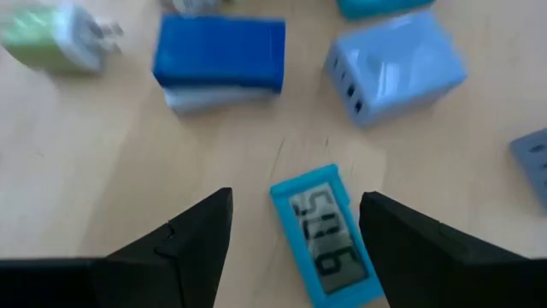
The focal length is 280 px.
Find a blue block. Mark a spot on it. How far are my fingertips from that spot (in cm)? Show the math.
Where the fingertips would meet: pixel (299, 199), depth ≈ 10.9 cm
Blue block: pixel (219, 51), depth ≈ 12.7 cm
Forward = object depth - fingertip depth = 12.7 - 10.9 = 1.8 cm
Right of the fingertips ≈ -3.5 cm
Down from the fingertips ≈ -6.4 cm
Straight-line distance = √(forward² + right² + down²) = √(1.8² + (-3.5)² + (-6.4)²) = 7.5 cm
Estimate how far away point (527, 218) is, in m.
0.141
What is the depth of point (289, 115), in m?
0.153
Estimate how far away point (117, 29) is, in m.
0.165
